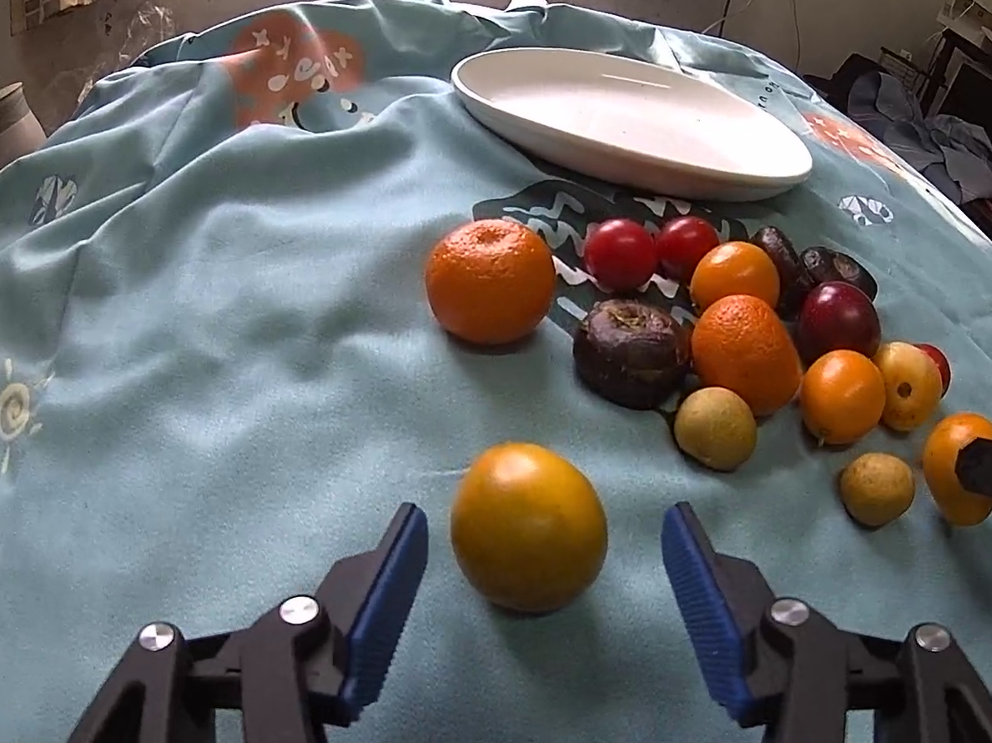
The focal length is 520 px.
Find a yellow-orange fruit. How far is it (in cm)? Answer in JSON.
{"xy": [529, 528], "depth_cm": 10.9}
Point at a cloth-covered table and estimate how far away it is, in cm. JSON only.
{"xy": [210, 353], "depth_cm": 15.7}
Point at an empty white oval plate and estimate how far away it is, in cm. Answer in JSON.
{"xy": [631, 123], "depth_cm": 34.5}
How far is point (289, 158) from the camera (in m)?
0.225
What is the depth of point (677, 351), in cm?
16.9
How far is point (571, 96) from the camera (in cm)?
36.2
